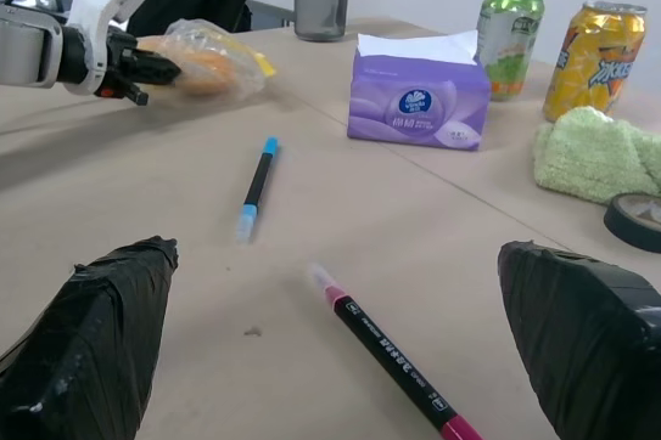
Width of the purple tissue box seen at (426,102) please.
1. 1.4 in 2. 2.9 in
2
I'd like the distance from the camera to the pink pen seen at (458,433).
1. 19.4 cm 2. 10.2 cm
1
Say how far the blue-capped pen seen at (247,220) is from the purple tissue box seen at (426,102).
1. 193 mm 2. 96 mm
1
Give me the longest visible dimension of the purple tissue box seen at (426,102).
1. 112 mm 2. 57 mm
1
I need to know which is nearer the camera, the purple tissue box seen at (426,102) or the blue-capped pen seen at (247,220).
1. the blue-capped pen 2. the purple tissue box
1
